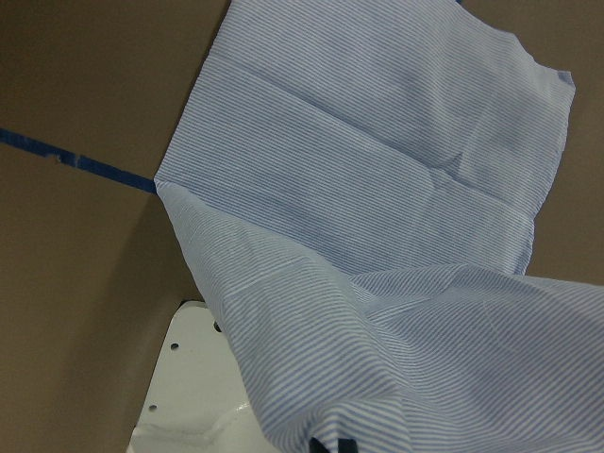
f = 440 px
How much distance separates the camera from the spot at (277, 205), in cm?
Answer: About 36.6 cm.
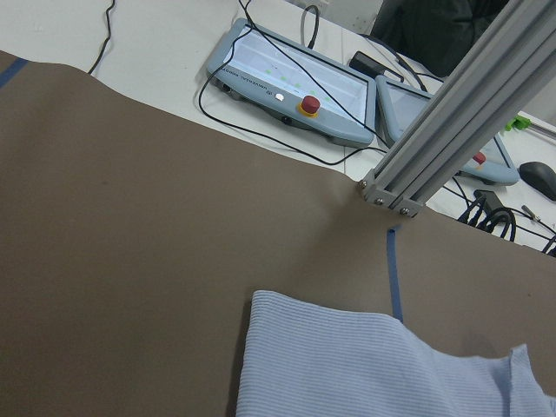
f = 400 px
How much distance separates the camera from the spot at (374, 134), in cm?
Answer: About 74.4 cm.
